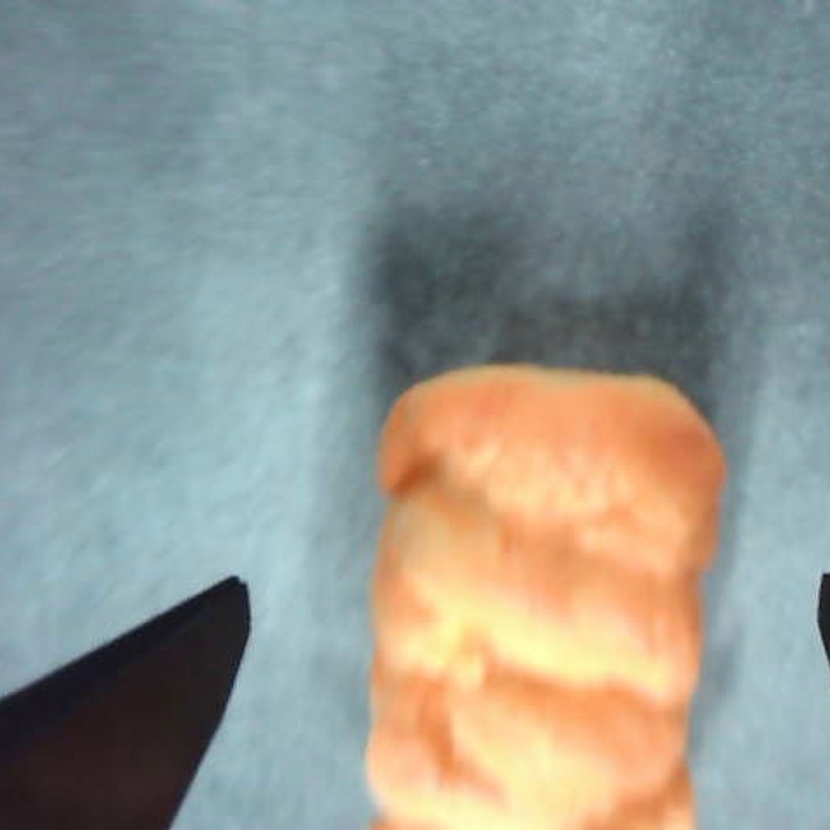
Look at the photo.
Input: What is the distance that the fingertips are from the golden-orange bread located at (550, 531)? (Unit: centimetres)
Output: 1.2cm
